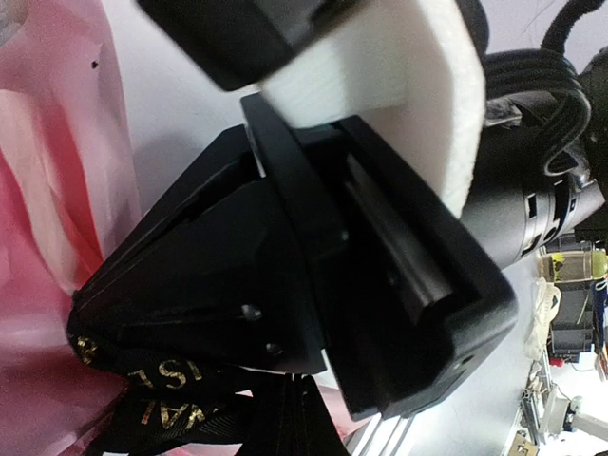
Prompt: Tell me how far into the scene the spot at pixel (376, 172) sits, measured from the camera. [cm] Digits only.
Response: 6.1

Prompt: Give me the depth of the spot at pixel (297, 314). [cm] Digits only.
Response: 6.8

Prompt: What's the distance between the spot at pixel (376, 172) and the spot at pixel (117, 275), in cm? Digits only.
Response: 6.9

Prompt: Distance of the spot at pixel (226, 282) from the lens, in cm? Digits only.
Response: 6.0

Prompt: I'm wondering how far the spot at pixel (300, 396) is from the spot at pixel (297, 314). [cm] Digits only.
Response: 2.8

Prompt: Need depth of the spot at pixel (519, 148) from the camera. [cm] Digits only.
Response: 7.1

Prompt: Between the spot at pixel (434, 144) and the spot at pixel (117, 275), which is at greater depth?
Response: spot at pixel (117, 275)

